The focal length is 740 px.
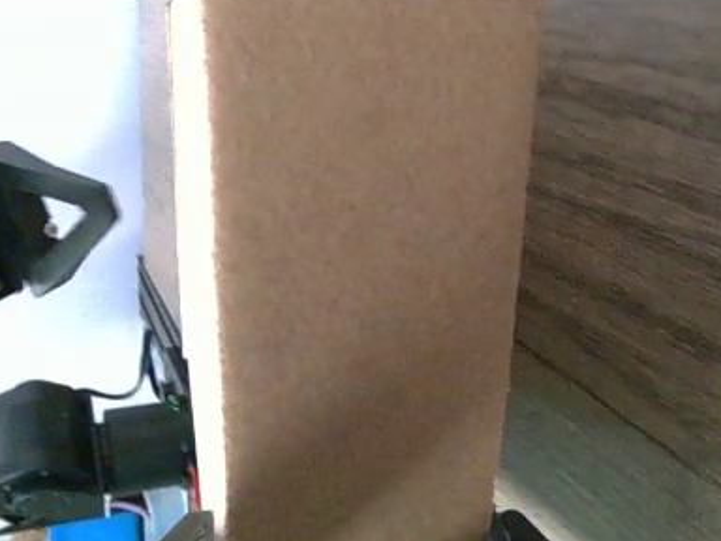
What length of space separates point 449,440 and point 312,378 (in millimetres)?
18

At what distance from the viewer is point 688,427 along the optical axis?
13.5 cm

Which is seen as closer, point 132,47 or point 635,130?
point 635,130

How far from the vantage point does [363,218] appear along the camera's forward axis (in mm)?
73

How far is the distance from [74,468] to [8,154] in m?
0.249

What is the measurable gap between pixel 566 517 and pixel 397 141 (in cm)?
12.7

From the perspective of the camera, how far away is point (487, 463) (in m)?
0.084

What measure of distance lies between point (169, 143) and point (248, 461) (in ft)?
1.697

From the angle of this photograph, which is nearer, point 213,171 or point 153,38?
point 213,171

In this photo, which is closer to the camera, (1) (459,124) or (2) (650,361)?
(1) (459,124)

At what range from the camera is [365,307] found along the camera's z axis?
0.076 m

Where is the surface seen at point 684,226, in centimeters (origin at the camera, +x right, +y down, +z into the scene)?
(5.8, -0.8, 13.3)

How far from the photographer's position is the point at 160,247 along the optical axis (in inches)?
25.54

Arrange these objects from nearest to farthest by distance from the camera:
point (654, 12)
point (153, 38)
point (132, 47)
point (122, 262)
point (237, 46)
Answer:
point (237, 46), point (654, 12), point (153, 38), point (132, 47), point (122, 262)

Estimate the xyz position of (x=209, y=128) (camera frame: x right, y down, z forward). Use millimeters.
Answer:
(-14, -13, 68)

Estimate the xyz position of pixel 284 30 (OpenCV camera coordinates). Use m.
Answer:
(-0.007, -0.021, 0.066)

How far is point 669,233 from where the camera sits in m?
0.136

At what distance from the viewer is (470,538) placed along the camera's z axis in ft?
0.284

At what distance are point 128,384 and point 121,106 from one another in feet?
1.043

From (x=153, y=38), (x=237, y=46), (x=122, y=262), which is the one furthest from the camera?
(x=122, y=262)

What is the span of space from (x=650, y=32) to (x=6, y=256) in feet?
0.880

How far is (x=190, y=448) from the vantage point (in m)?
0.509

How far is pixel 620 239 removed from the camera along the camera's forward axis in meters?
0.147
